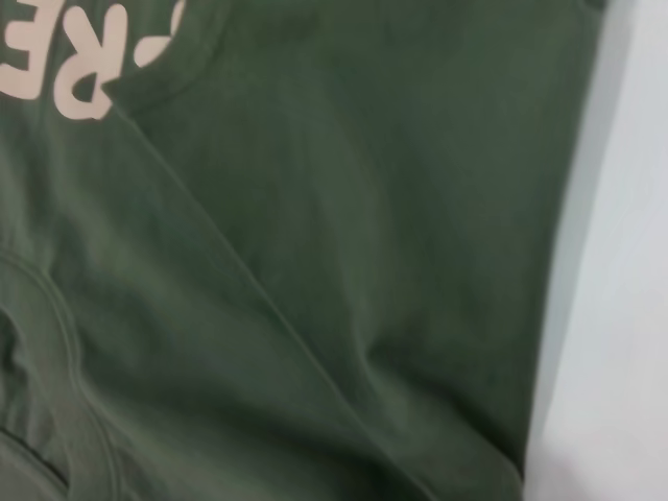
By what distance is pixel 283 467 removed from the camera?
22.3 centimetres

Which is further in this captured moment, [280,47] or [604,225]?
[280,47]

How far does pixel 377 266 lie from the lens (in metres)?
0.22

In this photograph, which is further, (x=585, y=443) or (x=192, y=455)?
(x=192, y=455)

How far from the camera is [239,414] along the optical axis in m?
0.23

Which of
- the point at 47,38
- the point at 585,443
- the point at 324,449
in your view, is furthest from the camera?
the point at 47,38

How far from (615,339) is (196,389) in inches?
5.79

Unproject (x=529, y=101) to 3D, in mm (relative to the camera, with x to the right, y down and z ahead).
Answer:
(61, -49, 204)

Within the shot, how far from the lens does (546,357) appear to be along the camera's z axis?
0.20 m

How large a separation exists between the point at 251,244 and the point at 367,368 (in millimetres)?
65

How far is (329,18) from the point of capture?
0.24 m

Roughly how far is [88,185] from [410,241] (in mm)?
144

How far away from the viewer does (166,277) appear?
25.0 centimetres

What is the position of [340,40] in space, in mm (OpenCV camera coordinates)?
(0, -78, 233)

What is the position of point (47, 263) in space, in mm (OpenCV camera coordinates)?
(-125, 4, 273)

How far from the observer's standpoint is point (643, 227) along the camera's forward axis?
0.19 metres

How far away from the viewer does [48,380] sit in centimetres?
26.6

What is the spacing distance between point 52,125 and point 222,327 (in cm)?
12.6

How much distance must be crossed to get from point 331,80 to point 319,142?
0.02m

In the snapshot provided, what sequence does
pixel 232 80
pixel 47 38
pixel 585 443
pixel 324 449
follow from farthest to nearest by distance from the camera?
pixel 47 38 → pixel 232 80 → pixel 324 449 → pixel 585 443

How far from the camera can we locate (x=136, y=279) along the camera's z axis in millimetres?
256

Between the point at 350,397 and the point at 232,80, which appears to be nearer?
the point at 350,397

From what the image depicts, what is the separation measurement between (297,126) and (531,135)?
0.276 ft
